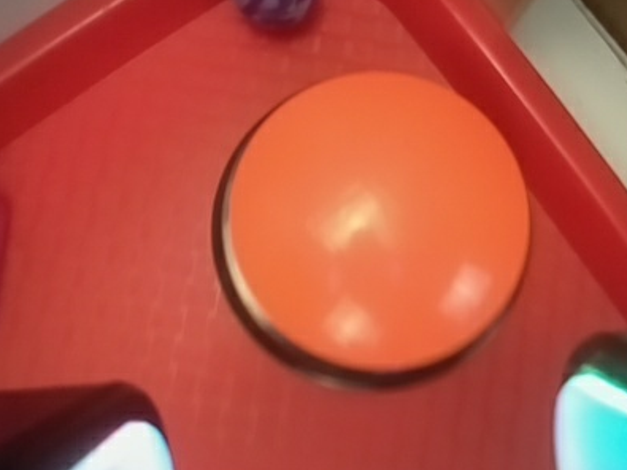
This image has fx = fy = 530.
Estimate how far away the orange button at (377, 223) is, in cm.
12.8
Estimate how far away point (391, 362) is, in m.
0.120
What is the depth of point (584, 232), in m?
0.158
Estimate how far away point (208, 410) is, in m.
0.148
